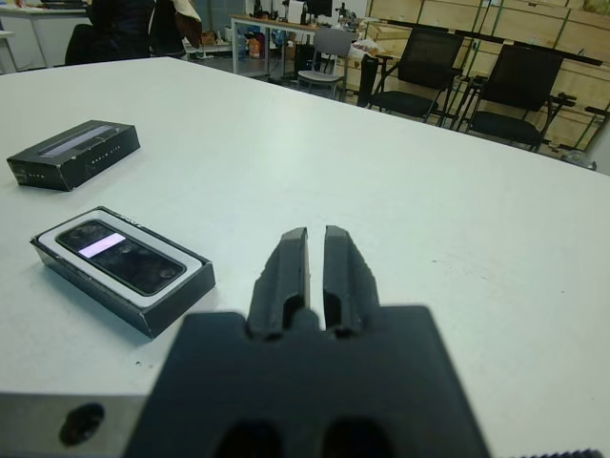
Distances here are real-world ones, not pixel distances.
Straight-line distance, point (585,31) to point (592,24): 6.3 cm.
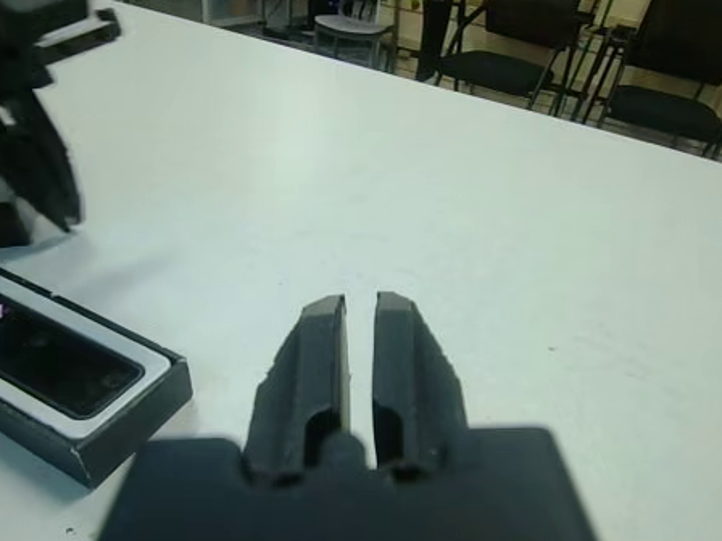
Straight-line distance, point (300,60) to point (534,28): 220.0 cm.
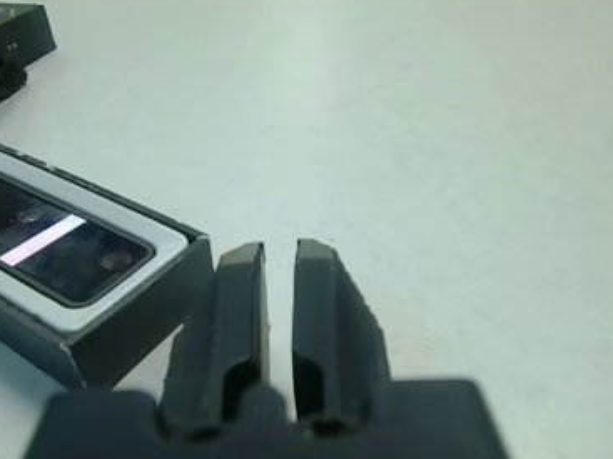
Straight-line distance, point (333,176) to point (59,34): 24.8 cm.
